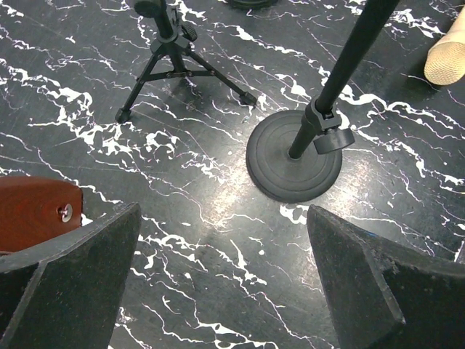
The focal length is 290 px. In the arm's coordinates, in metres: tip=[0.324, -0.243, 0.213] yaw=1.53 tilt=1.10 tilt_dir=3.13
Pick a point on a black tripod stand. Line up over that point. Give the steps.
Black tripod stand: at (170, 43)
Spot straight below the gripper: (232, 229)
Gap right in the image ≈ -0.064 m
Gap up in the image ≈ 0.186 m
Image right, in the arm's axes = (cos(yaw), sin(yaw)) = (cos(1.53), sin(1.53)) = (0.041, 0.999)
Image up, in the arm's axes = (-sin(yaw), cos(yaw)) = (-0.999, 0.041)
Move = gap right · image right + gap up · image up = -0.064 · (0.041, 0.999) + 0.186 · (-0.999, 0.041) = (-0.188, -0.056) m
Goal = tip + move = (0.324, -0.243) + (-0.188, -0.056) = (0.136, -0.299) m
Length of the move = √((-0.188)² + (-0.056)²) = 0.196 m
Already lined up (within 0.02 m)? 0.196 ≥ 0.02, so no
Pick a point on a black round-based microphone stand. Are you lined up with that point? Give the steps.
Black round-based microphone stand: at (294, 165)
Spot straight below the gripper: (232, 229)
Gap right in the image ≈ 0.072 m
Gap up in the image ≈ 0.073 m
Image right, in the arm's axes = (cos(yaw), sin(yaw)) = (cos(1.53), sin(1.53)) = (0.041, 0.999)
Image up, in the arm's axes = (-sin(yaw), cos(yaw)) = (-0.999, 0.041)
Move = gap right · image right + gap up · image up = 0.072 · (0.041, 0.999) + 0.073 · (-0.999, 0.041) = (-0.070, 0.075) m
Goal = tip + move = (0.324, -0.243) + (-0.070, 0.075) = (0.254, -0.168) m
Length of the move = √((-0.070)² + 0.075²) = 0.103 m
Lined up (within 0.02 m)? 0.103 ≥ 0.02, so no
